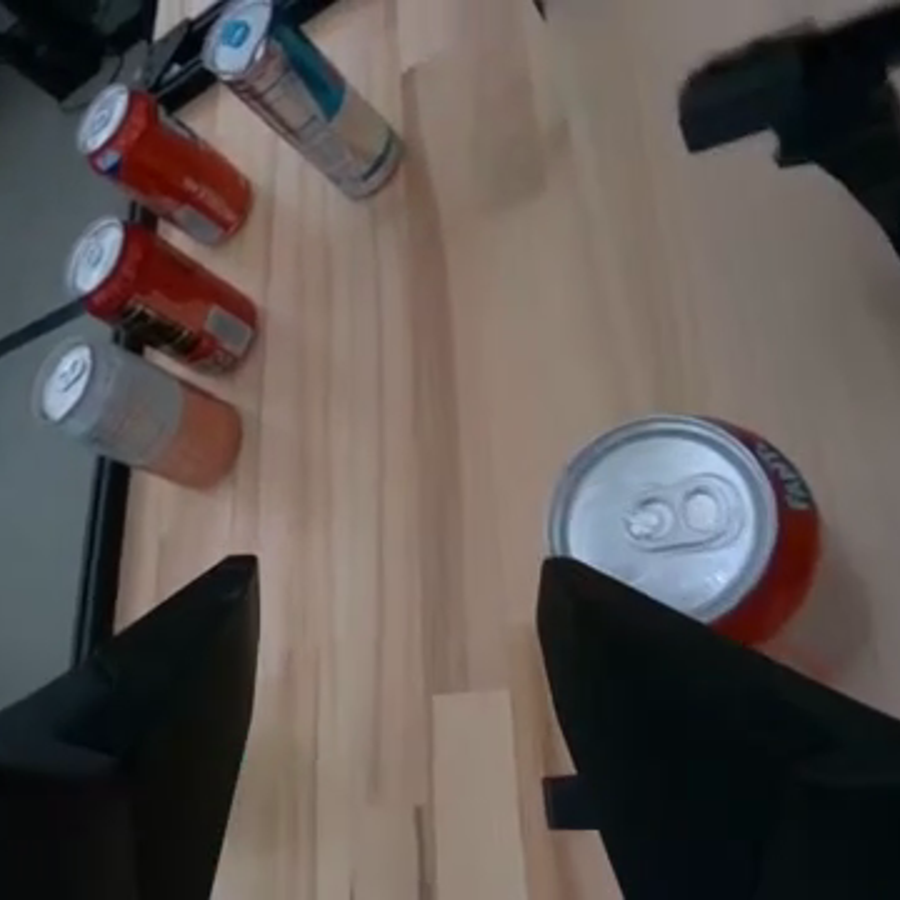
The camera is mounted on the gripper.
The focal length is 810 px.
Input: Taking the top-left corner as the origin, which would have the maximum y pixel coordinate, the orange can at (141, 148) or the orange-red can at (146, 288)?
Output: The orange-red can
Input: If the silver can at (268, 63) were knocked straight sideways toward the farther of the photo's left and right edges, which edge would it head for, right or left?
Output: Right
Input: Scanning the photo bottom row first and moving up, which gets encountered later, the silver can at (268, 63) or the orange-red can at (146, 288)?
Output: The silver can
